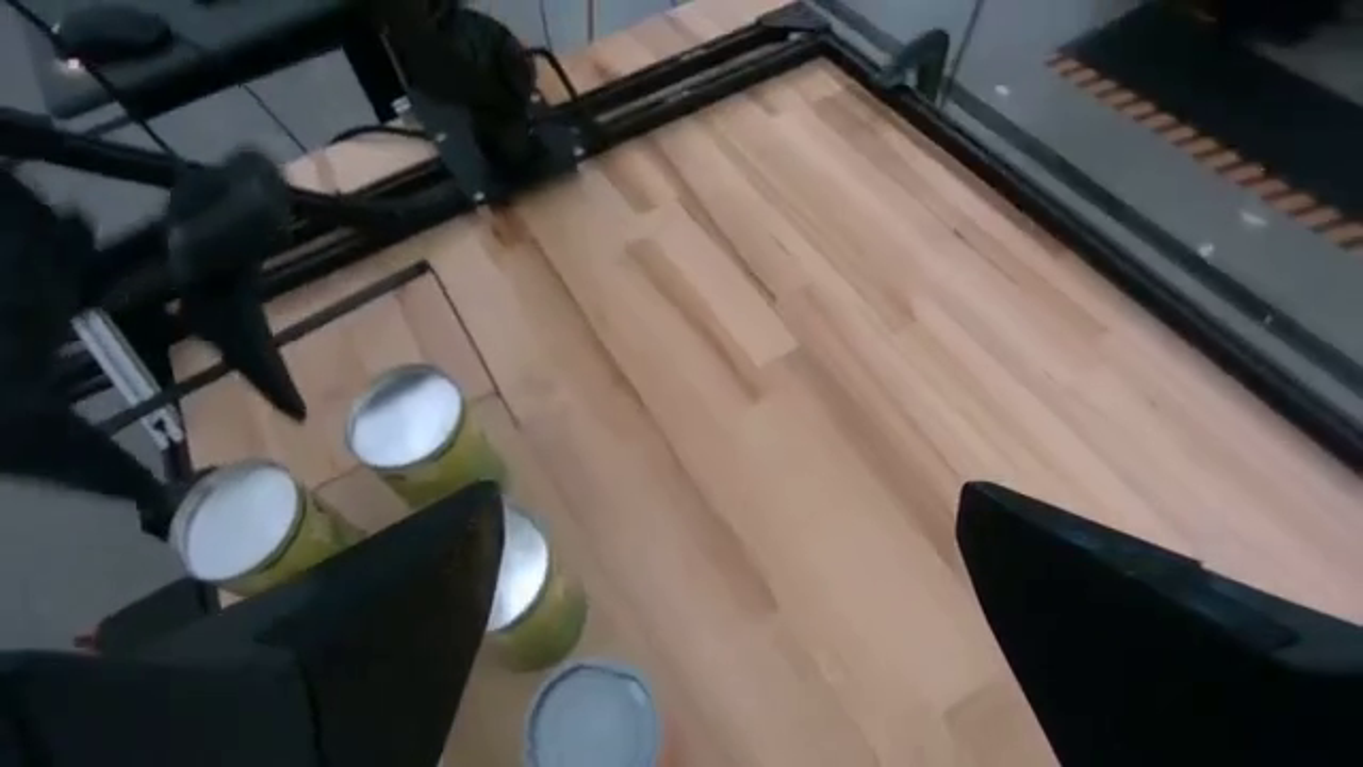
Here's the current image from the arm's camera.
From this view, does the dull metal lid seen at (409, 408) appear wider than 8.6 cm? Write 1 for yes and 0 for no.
0
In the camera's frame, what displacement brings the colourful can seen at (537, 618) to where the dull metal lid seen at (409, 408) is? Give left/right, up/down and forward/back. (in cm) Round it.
8 left, 10 up and 5 forward
